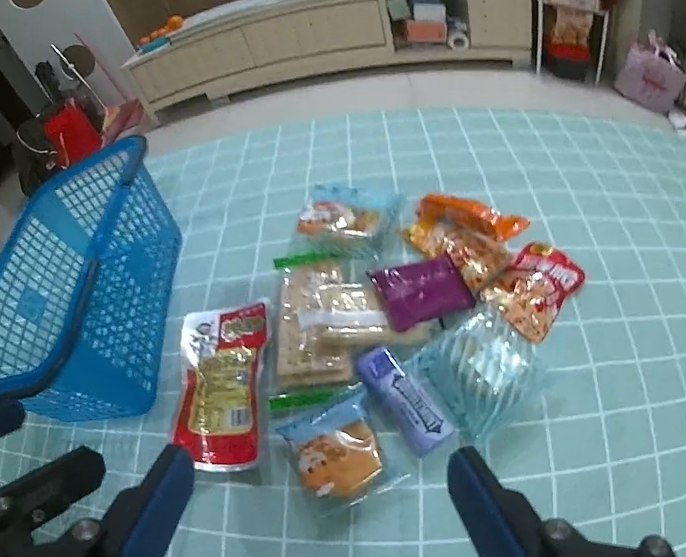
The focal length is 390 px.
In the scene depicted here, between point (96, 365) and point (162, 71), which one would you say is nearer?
point (96, 365)

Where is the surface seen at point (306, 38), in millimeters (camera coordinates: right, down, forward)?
(-122, -947, 1306)

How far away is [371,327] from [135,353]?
19.0 centimetres

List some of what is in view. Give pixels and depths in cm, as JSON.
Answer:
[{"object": "worktop", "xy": [634, 322], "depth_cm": 25.7}, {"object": "purple bar", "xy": [408, 401], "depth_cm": 24.6}, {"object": "cracker pack", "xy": [317, 322], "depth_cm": 28.4}, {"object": "orange bun packet", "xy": [338, 456], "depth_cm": 22.5}]

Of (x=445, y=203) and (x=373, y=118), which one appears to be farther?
(x=373, y=118)

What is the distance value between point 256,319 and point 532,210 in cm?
27.6

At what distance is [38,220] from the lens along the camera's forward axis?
33.4cm

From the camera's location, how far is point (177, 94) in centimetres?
143.2

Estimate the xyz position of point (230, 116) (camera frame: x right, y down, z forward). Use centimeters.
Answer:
(-43.1, -66.4, 141.6)

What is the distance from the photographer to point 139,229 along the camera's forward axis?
0.316m

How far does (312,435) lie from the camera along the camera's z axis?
238mm

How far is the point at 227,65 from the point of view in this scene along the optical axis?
1376mm

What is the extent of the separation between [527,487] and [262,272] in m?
0.287

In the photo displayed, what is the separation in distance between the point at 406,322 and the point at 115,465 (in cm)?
27.8

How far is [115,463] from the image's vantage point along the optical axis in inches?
10.64

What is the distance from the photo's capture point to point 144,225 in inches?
12.88

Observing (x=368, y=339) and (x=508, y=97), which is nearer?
(x=368, y=339)

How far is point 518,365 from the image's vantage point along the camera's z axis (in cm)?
23.0
